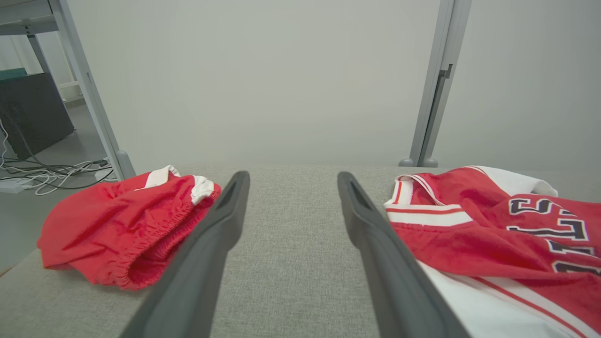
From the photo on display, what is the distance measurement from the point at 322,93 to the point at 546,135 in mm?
625

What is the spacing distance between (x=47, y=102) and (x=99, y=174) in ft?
2.750

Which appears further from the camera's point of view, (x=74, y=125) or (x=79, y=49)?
(x=74, y=125)

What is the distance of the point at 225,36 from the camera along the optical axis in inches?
23.19

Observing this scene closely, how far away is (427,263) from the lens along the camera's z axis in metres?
0.182

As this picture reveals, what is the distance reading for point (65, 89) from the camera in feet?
7.588

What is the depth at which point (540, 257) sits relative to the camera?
0.579ft

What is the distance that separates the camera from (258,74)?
2.043ft

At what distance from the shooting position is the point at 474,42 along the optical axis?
1.732ft

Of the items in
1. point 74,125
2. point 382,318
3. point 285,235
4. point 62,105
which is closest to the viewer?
point 382,318

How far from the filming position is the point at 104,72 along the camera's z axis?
2.210ft

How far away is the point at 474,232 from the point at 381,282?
16.9 cm

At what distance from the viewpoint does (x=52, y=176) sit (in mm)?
1143

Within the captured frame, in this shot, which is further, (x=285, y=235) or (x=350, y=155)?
(x=350, y=155)

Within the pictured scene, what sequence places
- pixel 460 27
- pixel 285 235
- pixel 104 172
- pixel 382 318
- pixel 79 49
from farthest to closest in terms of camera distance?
pixel 104 172, pixel 79 49, pixel 460 27, pixel 285 235, pixel 382 318

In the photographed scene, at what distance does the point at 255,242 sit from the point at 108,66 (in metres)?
0.768

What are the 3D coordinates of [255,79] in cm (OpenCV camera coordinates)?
(-12.2, -23.1, 63.0)

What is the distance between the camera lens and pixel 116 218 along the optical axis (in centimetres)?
23.1

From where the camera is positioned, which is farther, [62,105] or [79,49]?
[62,105]

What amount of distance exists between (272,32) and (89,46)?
0.550 meters

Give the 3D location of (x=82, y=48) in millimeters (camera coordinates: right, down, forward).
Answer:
(-648, -342, 650)

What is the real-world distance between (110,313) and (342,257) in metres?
0.210

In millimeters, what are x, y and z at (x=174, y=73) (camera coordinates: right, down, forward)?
(-358, -257, 649)
